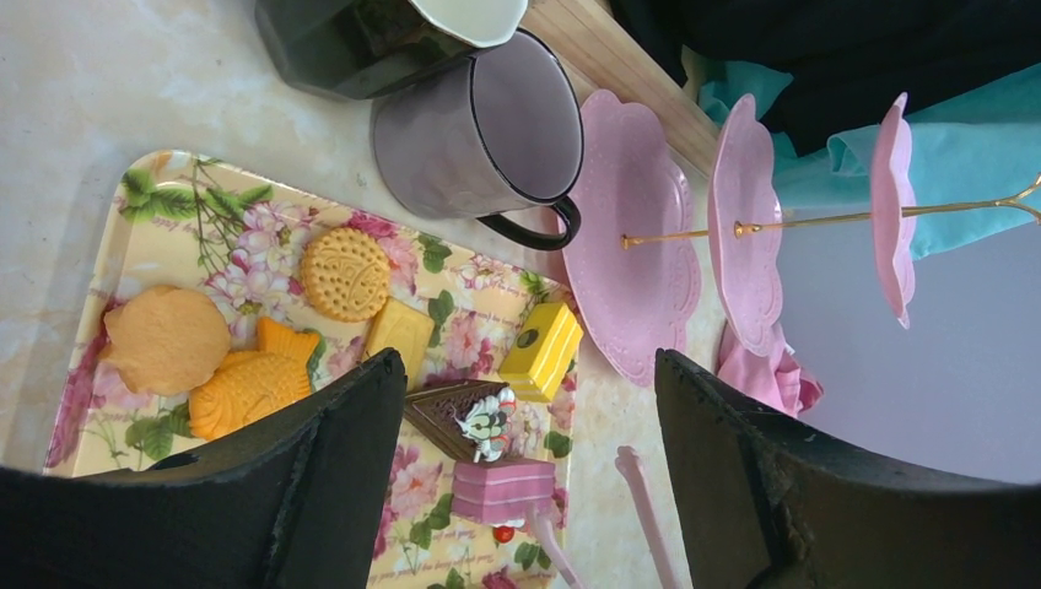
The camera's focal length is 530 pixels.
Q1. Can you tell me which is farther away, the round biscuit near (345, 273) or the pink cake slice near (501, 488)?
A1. The pink cake slice

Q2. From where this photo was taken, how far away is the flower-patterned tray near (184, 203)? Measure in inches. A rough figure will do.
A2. 9 in

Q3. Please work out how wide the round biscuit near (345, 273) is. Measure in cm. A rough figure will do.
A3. 5 cm

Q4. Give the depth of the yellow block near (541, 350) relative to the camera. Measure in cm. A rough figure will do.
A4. 35 cm

